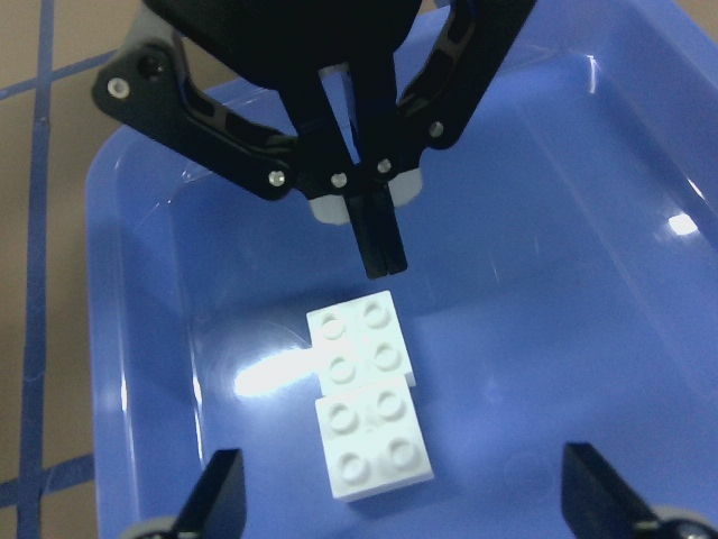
Does the direction the gripper faces take it within 2 centimetres of the white block @ (373, 440)? Answer: yes
